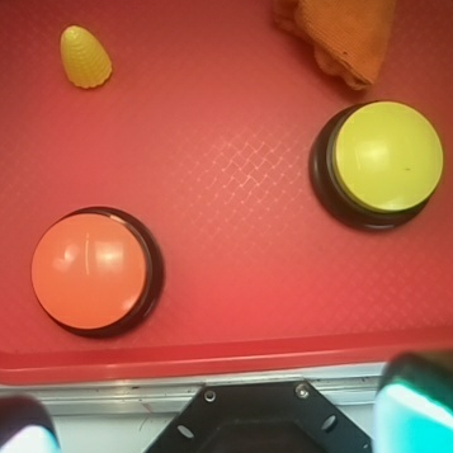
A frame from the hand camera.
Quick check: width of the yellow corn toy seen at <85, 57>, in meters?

0.03 meters.

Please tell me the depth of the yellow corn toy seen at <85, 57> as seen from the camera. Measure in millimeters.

275 millimeters.

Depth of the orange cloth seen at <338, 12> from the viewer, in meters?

0.26 meters.

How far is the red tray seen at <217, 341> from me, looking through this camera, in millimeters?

285 millimeters.

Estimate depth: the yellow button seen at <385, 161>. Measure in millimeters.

254 millimeters.

